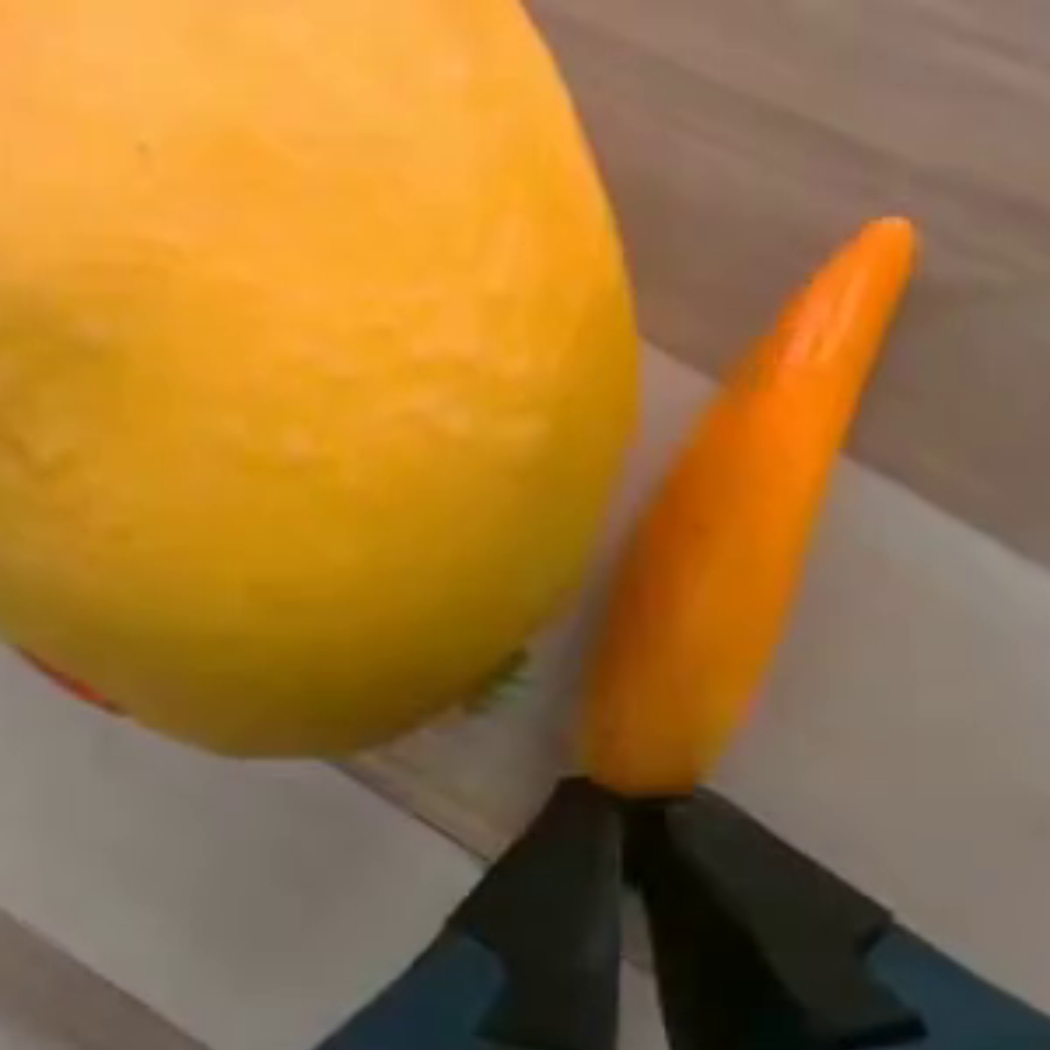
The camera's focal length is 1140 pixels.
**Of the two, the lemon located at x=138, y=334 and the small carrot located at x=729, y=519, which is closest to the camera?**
lemon

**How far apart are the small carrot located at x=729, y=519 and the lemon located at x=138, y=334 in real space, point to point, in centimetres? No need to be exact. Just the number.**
5

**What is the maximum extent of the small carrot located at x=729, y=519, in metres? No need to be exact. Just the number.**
0.05

